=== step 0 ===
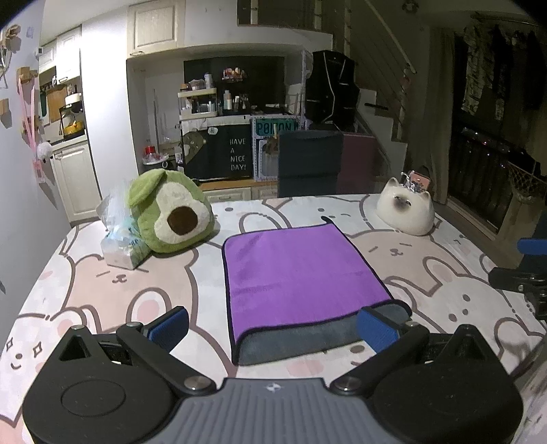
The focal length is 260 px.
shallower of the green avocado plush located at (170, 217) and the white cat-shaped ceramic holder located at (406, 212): The green avocado plush.
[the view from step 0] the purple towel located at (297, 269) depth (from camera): 0.503 m.
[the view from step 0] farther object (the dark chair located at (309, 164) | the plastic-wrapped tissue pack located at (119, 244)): The dark chair.
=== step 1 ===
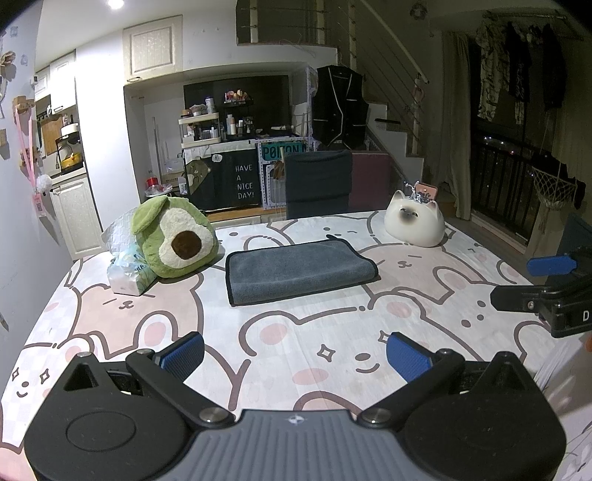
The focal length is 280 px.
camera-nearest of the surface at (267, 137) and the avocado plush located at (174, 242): The avocado plush located at (174, 242).
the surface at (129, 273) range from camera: 0.508 m.
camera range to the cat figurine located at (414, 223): 0.659 m.
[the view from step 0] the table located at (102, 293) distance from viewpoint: 0.430 m.
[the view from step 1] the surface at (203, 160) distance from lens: 2.063 m.
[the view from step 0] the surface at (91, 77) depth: 1.333 m.
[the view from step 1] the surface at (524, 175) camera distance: 1.912 m.
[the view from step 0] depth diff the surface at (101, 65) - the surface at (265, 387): 1.236 m.
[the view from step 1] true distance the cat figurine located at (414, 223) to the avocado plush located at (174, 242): 0.579 m.
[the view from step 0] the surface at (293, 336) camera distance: 0.355 m.
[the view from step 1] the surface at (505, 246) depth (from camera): 2.188 m.
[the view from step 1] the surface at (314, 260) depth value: 0.611 m.
